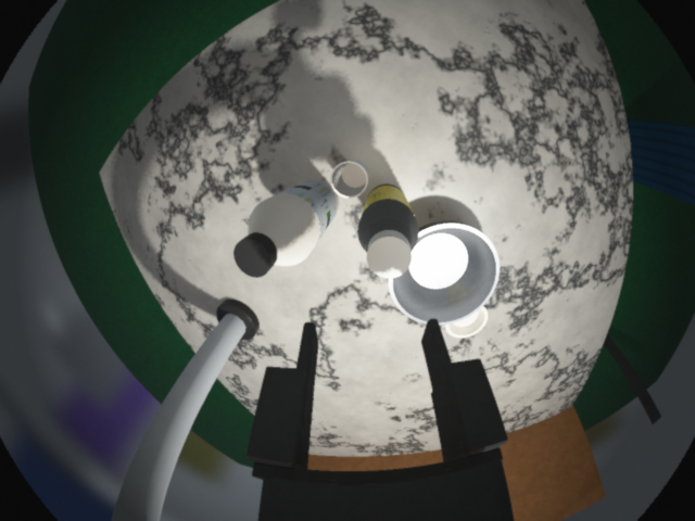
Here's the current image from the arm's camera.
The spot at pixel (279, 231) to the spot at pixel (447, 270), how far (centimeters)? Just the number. 24.3
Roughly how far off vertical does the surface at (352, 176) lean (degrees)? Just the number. 90
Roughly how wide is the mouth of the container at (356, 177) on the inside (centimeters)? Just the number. 3.5
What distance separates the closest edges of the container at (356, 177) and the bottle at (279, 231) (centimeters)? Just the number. 1.4
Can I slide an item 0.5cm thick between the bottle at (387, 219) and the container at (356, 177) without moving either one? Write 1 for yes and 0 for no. 1
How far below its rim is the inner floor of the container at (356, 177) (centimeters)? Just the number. 5.4
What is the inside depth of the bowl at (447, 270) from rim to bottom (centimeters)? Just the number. 4.8
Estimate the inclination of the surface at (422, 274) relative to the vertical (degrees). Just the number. 90
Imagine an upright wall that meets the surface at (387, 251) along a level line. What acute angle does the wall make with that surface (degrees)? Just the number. 90
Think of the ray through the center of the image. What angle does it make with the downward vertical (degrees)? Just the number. 27
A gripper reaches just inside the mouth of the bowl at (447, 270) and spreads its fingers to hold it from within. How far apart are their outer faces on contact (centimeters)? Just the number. 13.3
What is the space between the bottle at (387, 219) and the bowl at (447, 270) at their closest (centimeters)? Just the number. 1.1
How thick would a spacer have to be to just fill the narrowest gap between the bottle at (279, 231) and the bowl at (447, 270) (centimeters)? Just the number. 8.3
